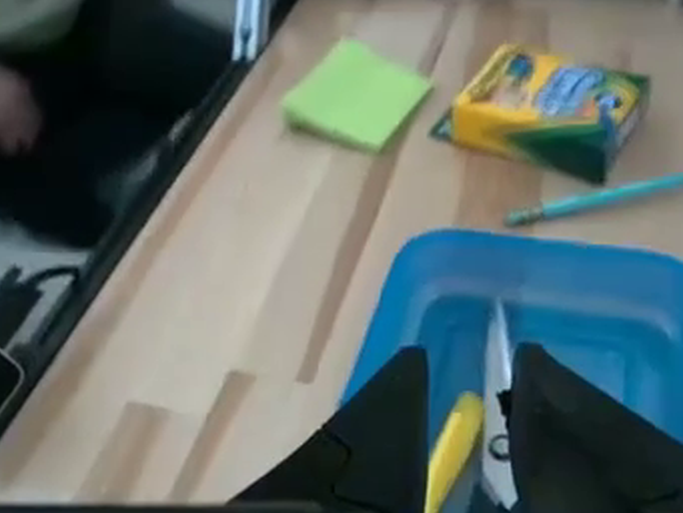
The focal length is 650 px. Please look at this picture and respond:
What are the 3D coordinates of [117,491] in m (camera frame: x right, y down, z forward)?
(-0.098, 0.104, 0.294)

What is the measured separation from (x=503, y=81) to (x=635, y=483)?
361 millimetres

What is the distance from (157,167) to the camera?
17.64 inches

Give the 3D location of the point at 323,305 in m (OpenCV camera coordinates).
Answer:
(-0.008, 0.026, 0.342)

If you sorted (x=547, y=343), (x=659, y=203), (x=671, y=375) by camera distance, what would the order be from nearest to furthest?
(x=671, y=375) < (x=547, y=343) < (x=659, y=203)

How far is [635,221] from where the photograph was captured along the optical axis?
0.337m

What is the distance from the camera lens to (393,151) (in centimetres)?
41.4

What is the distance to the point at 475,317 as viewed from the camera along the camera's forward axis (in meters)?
0.314

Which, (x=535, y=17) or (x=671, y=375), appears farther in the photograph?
(x=535, y=17)

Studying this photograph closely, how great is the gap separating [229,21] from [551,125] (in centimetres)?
31.6

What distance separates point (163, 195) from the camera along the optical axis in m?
0.427

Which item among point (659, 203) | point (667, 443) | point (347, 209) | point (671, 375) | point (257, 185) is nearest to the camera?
point (667, 443)

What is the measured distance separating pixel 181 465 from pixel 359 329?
10.3 cm

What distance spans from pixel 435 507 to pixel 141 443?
14.1 centimetres

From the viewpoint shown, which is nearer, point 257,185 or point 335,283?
point 335,283

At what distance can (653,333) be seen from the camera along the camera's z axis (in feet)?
0.925

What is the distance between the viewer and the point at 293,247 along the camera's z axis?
0.375 m

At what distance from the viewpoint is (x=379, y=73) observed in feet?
1.474

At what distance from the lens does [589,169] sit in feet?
1.172

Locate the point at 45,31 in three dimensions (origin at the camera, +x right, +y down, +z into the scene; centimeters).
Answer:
(-30.9, -23.6, 71.4)

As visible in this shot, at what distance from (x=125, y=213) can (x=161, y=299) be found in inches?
3.29

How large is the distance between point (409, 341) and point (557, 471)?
9.25 inches
